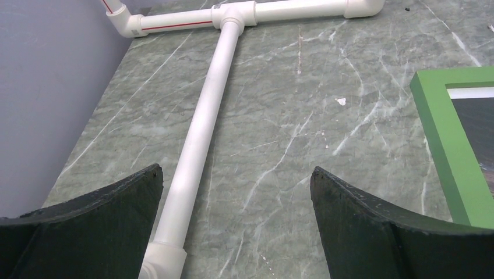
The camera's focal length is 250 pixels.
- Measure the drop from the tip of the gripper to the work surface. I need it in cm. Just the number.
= 9.2
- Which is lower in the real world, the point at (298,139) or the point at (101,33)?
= point at (298,139)
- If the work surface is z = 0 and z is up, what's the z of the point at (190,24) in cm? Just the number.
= 1.7
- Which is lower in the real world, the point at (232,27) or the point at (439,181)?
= point at (439,181)
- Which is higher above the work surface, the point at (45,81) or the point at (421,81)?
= point at (45,81)
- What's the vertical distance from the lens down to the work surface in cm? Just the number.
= 22.3
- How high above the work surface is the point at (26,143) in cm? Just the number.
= 3.4
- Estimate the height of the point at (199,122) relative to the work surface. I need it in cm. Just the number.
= 2.7
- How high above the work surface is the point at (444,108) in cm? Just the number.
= 1.9
